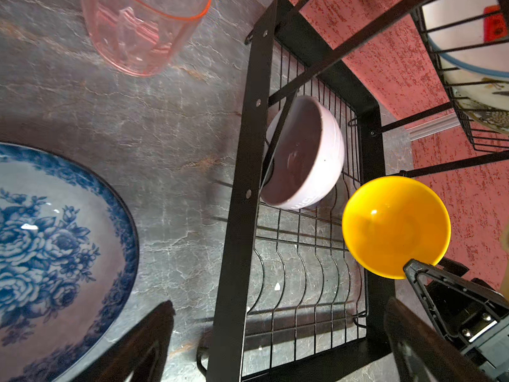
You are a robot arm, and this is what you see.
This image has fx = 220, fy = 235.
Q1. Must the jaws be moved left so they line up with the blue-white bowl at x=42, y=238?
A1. yes

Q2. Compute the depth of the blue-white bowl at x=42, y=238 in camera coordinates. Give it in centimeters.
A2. around 14.3 centimeters

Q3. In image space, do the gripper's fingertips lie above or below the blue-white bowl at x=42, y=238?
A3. below

